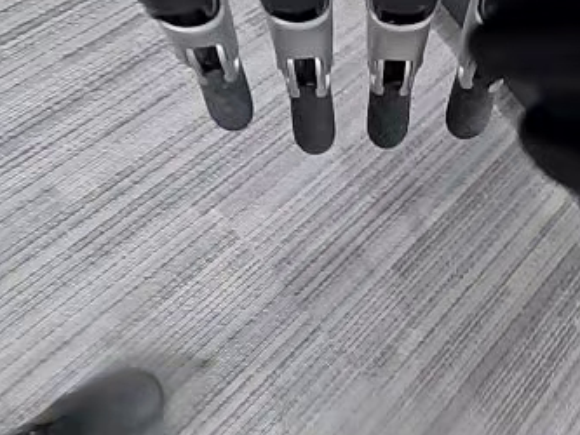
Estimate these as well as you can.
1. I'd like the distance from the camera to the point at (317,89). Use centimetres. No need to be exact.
17 centimetres.
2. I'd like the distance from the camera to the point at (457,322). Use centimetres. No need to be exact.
58 centimetres.
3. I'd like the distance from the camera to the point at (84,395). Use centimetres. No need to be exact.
50 centimetres.
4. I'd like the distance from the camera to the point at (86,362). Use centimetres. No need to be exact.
52 centimetres.
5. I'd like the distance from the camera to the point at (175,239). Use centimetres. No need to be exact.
56 centimetres.
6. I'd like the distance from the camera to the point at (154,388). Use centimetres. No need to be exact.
52 centimetres.
